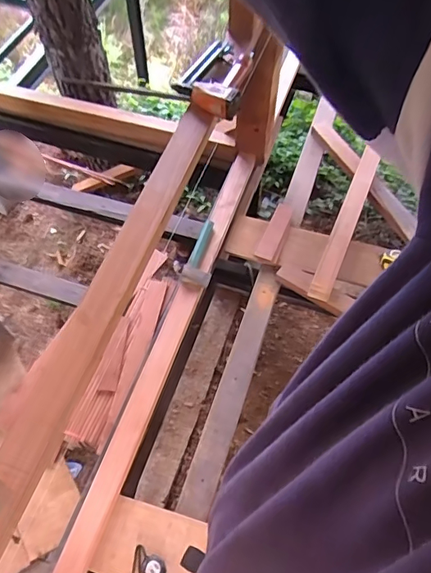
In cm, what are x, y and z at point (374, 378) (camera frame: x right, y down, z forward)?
(7.8, 4.5, 22.7)

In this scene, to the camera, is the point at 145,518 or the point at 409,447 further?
the point at 145,518

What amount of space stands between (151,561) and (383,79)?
1.24 metres

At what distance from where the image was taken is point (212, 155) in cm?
223.4

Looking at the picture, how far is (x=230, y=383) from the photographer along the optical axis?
4.727 ft

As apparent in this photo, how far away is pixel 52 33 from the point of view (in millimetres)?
2495

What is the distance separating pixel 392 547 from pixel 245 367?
1269mm

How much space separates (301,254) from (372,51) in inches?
61.58

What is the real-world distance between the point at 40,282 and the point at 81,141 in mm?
988

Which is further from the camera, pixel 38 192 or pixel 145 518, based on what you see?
pixel 38 192

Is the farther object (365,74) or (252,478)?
(252,478)

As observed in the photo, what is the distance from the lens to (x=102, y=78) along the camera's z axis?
2.69m

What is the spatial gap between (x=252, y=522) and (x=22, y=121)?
2650 mm

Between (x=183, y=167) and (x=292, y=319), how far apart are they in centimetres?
161.9

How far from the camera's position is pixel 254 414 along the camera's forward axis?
2.31m

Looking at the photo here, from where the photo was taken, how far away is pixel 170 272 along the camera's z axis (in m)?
2.82

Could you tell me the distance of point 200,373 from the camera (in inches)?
93.77

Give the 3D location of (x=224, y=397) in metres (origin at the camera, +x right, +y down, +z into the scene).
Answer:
(0.029, 0.339, 1.418)

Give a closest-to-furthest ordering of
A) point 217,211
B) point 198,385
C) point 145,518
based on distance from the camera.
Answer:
point 145,518 → point 217,211 → point 198,385

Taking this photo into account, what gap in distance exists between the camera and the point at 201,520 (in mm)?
1272

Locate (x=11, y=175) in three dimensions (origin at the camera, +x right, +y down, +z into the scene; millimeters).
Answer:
(-896, -485, 2085)

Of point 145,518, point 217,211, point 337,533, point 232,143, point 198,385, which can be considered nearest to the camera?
point 337,533

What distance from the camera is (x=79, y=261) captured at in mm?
2830
